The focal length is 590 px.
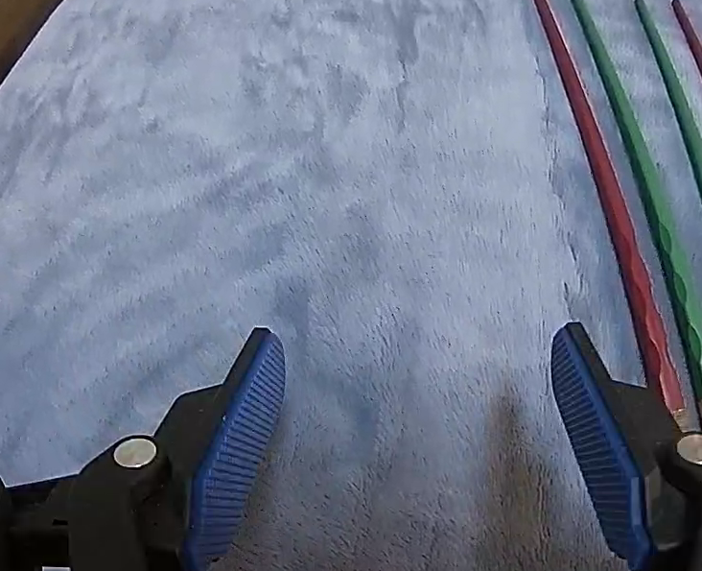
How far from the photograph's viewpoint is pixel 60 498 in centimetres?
8.0

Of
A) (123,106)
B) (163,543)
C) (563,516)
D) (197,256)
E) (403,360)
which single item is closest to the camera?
(163,543)

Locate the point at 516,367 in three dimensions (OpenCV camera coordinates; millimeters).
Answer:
(45, 23, 158)

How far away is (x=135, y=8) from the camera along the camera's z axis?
0.246 metres

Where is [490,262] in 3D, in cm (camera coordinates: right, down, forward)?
(4.2, -0.6, 17.4)

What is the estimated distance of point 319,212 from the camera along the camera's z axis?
186mm

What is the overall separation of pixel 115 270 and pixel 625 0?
0.242m

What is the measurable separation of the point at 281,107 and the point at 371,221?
0.197 ft

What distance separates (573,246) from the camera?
0.570 ft

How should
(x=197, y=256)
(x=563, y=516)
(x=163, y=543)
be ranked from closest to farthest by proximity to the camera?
(x=163, y=543) < (x=563, y=516) < (x=197, y=256)

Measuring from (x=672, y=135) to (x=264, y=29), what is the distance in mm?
171

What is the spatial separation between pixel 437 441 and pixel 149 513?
0.091 m

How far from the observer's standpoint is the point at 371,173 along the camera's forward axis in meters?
0.191

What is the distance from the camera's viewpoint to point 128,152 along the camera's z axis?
0.204 m

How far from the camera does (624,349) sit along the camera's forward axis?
157 millimetres

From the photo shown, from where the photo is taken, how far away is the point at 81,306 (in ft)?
0.579

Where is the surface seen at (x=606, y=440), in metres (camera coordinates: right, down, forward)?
(0.039, 0.026, 0.085)

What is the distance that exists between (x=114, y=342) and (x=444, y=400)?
98 millimetres

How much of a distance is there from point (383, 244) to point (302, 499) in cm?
7.9

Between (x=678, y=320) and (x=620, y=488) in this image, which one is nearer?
(x=620, y=488)

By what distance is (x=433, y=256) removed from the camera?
176 millimetres

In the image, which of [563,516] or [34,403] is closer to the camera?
[563,516]
